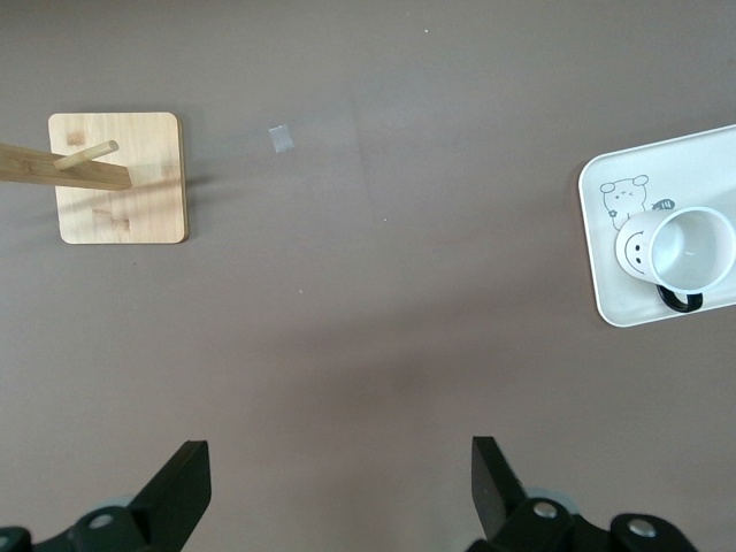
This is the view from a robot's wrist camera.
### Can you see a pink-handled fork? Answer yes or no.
no

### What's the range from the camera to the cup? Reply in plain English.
Roughly 54.9 centimetres.

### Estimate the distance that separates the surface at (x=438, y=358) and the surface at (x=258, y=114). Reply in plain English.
38.4 centimetres

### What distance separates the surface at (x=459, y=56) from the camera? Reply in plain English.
Somewhere near 53.2 centimetres.

